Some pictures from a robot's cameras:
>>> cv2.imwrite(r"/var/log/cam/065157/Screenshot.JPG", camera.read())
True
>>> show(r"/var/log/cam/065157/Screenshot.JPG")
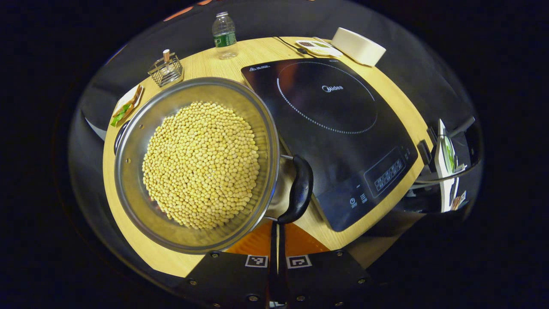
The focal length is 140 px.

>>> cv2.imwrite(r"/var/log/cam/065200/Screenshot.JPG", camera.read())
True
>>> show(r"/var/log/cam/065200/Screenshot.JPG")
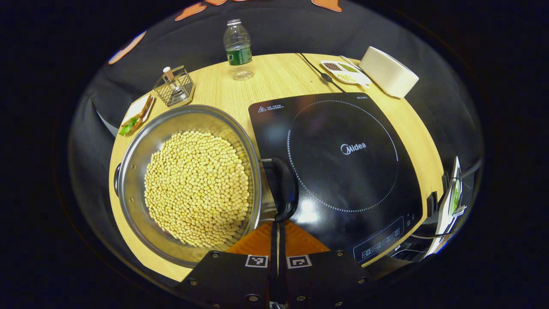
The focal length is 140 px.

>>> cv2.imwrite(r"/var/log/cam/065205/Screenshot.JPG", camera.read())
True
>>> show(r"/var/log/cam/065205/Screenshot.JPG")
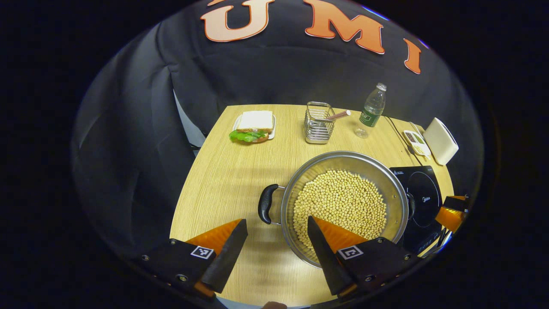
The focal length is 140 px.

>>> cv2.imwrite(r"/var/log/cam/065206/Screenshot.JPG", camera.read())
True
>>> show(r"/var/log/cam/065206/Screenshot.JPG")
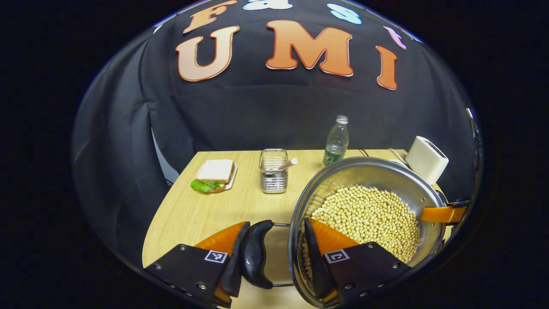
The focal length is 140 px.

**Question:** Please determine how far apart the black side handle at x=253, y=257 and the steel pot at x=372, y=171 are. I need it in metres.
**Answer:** Going straight from the black side handle at x=253, y=257 to the steel pot at x=372, y=171 covers 0.244 meters.

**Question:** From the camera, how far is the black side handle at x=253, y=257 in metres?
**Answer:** From where the picture was taken, the black side handle at x=253, y=257 is about 0.075 meters away.

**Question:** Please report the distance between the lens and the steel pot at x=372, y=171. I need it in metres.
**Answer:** Measured from the camera, the steel pot at x=372, y=171 is 0.205 meters away.

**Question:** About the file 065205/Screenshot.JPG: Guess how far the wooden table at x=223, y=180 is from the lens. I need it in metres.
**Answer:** The z-distance from the camera to the wooden table at x=223, y=180 is 0.333 meters.

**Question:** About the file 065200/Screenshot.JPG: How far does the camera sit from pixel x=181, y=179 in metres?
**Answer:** Pixel x=181, y=179 appears at a camera distance of 0.191 meters.

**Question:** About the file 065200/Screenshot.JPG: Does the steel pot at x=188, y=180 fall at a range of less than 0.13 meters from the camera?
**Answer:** No

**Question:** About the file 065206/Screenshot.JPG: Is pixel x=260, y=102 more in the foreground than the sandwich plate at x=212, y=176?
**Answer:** No

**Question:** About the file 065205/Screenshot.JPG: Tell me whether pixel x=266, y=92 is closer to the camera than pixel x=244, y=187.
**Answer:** No

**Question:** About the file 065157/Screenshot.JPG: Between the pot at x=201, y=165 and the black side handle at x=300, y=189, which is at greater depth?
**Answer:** Of the pair the pot at x=201, y=165 and the black side handle at x=300, y=189, the one farther out is the pot.

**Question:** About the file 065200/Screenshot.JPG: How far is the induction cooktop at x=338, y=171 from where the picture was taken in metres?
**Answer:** From the lens, the induction cooktop at x=338, y=171 is about 0.159 meters away.

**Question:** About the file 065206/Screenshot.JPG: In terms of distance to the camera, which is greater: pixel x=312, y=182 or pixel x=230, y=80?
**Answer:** Ranking pixel x=312, y=182 and pixel x=230, y=80 by depth, the farther comes out as pixel x=230, y=80.

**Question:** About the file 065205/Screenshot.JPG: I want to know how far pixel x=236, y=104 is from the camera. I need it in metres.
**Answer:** The depth of pixel x=236, y=104 is 0.660 meters.

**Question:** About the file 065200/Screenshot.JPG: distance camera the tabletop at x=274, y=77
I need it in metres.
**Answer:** Measured from the camera, the tabletop at x=274, y=77 is 0.314 meters away.

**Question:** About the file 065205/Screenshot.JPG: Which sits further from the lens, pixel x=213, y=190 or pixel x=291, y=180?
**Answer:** Measured from the camera, the farther of pixel x=291, y=180 and pixel x=213, y=190 is pixel x=213, y=190.

